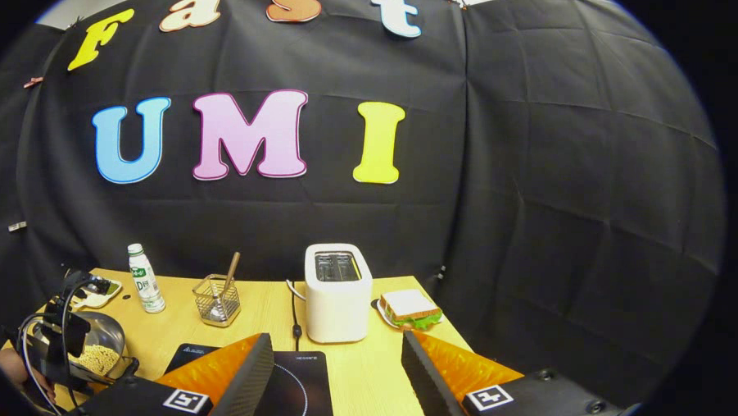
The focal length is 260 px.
teleop here, will the toaster fit between the pads at 200 mm open? Return a boolean. Answer: true
What depth does the camera see the toaster at? Reply in plain English. Answer: 450 mm from the camera.
Find the depth of the sandwich. Reply in plain English. Answer: I'd estimate 534 mm.
